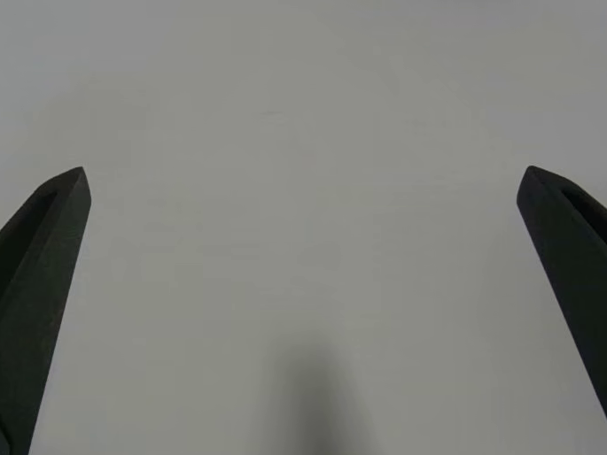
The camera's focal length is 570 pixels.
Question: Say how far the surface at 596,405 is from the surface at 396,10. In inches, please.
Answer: 12.3 inches

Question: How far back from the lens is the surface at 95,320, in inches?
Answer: 8.9 inches

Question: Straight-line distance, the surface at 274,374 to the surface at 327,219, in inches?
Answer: 3.3 inches

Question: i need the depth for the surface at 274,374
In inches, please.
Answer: 8.2 inches

